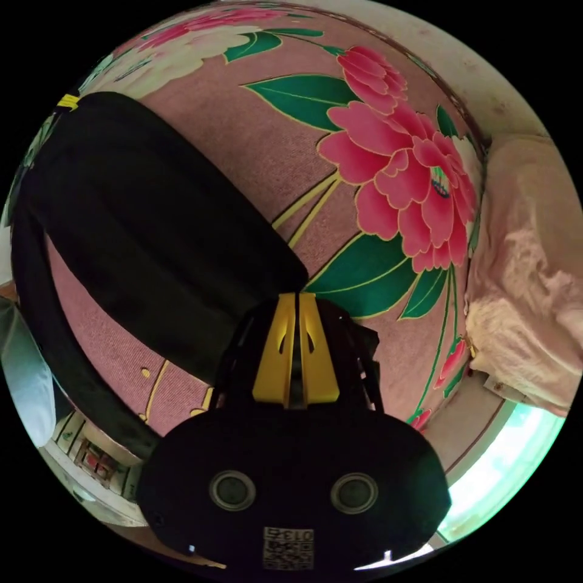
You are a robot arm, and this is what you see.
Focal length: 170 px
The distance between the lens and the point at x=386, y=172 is 19.7cm.
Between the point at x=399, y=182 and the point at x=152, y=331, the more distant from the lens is the point at x=399, y=182.
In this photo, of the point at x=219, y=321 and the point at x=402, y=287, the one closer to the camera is the point at x=219, y=321.
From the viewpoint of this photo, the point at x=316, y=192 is 18.2cm away.
